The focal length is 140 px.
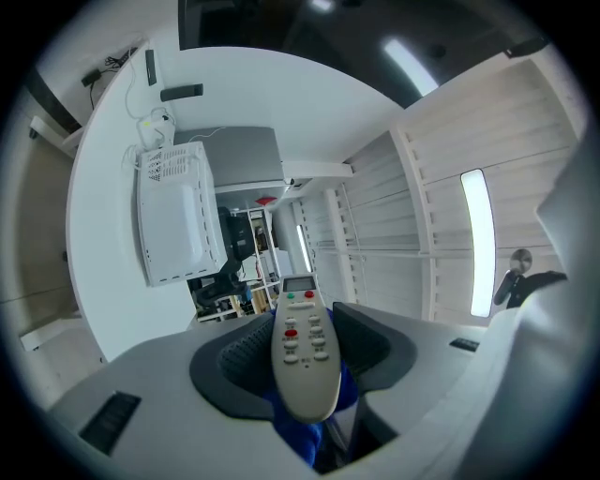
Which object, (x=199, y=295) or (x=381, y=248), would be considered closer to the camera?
(x=199, y=295)

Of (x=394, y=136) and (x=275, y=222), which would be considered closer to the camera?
(x=394, y=136)

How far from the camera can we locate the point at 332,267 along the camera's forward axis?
10.388 ft

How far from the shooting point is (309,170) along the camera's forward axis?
1.715 metres

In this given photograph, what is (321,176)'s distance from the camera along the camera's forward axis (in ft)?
5.901

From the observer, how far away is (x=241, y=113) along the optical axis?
0.753 metres

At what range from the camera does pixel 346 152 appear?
163.7cm

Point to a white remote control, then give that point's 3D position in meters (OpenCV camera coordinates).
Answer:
(305, 361), at (0.002, 0.070, 0.065)

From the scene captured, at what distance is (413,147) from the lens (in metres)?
1.182

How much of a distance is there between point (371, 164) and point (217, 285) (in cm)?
257.0

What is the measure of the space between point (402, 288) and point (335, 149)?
209.9cm

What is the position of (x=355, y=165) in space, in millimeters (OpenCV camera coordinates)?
(836, -1117, 1979)

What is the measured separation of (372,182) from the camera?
1.821m

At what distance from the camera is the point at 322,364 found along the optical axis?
0.062 metres

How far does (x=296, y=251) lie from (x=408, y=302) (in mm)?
3023

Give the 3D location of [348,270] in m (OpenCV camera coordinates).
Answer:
(0.912, 0.651, 2.663)

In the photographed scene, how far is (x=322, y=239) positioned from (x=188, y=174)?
3.089m

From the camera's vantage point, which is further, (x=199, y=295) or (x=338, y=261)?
(x=338, y=261)
